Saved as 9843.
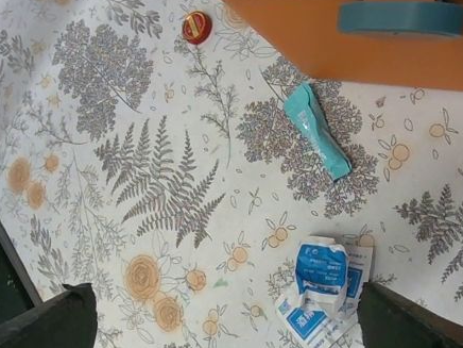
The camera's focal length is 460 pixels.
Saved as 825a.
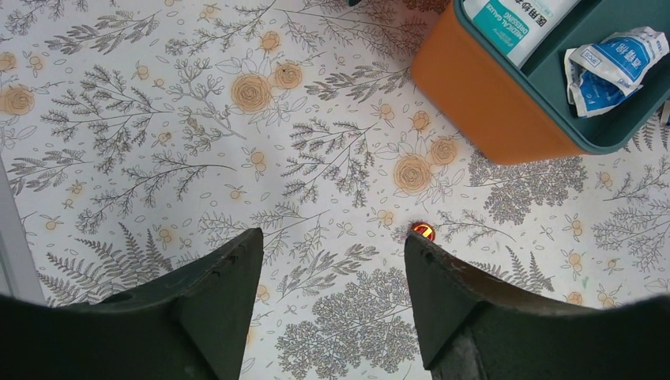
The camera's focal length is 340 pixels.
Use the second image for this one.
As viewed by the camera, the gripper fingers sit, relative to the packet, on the left.
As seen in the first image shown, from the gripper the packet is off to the right.
